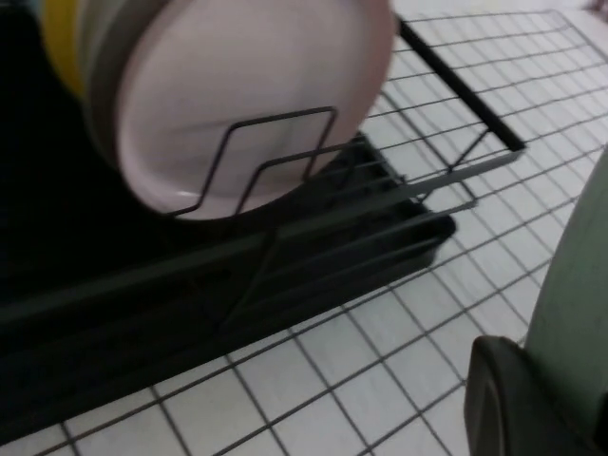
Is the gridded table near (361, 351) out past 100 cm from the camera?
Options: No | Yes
No
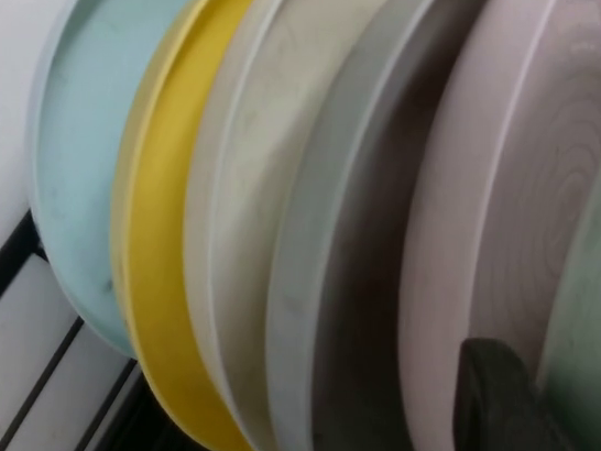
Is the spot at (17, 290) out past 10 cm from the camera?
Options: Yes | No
Yes
